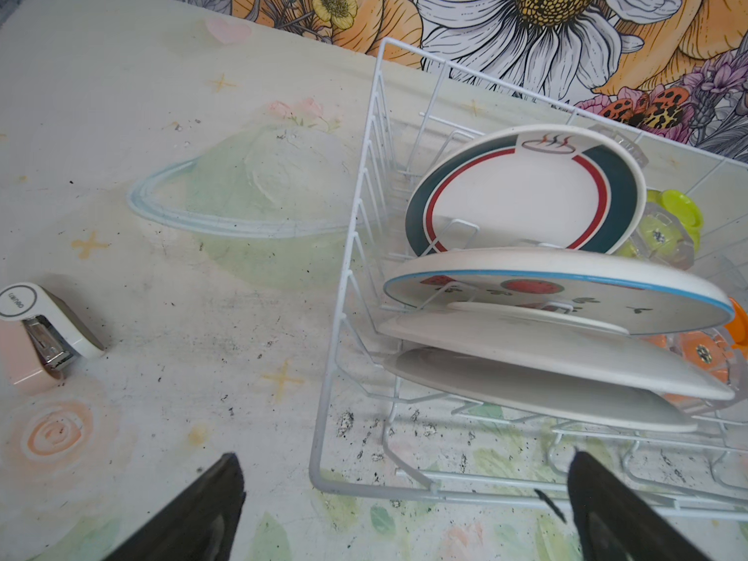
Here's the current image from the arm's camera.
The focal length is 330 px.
to get centred horizontally in the frame, the teal-and-red-banded white plate at [543, 183] needs to go left.
Gripper direction (vertical, image) to get closer to the teal-and-red-banded white plate at [543, 183]: up.
Carrying the teal-and-red-banded white plate at [543, 183] to the rack at [405, 426] means a horizontal move to the left in the frame.
In image terms, the vertical direction the rack at [405, 426] must move to reach the teal-and-red-banded white plate at [543, 183] is up.
